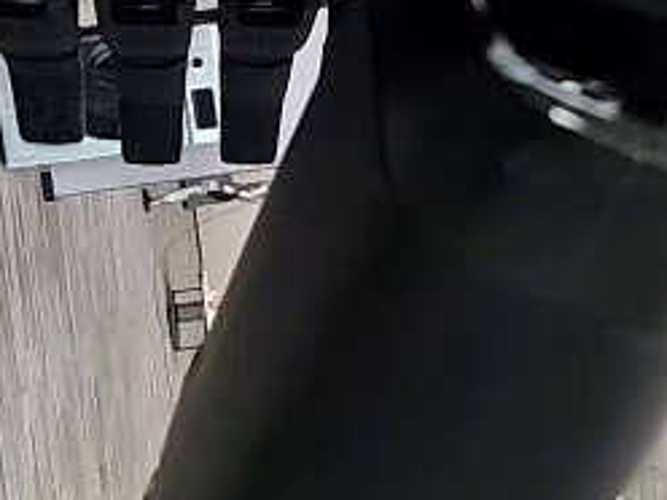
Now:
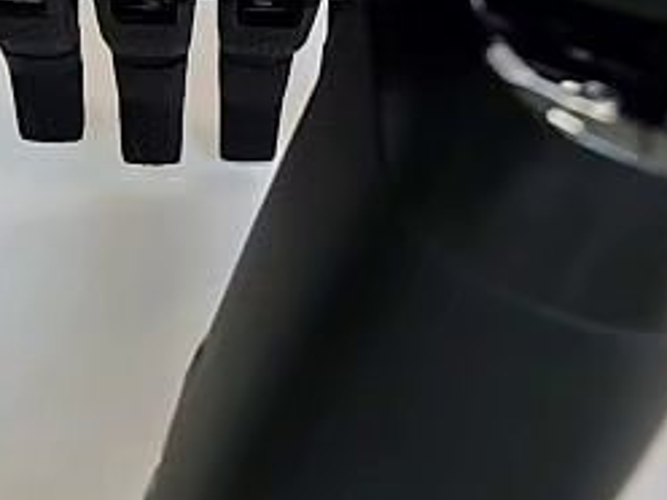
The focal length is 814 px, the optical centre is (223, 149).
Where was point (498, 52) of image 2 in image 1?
on the gripper
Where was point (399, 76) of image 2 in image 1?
on the gripper
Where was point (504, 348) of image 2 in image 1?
on the gripper
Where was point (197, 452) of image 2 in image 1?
on the gripper
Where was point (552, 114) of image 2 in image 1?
on the gripper
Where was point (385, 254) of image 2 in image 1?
on the gripper
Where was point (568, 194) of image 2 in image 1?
on the gripper
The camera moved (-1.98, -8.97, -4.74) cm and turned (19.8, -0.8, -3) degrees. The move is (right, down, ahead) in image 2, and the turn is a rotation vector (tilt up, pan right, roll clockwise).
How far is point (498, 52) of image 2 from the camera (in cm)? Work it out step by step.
Match in image 1: it moves with the camera, so can't triangulate
Depth by eye ≈ 6.1 cm
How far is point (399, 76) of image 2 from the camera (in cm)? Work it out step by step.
Match in image 1: it moves with the camera, so can't triangulate
Depth by eye ≈ 6.6 cm
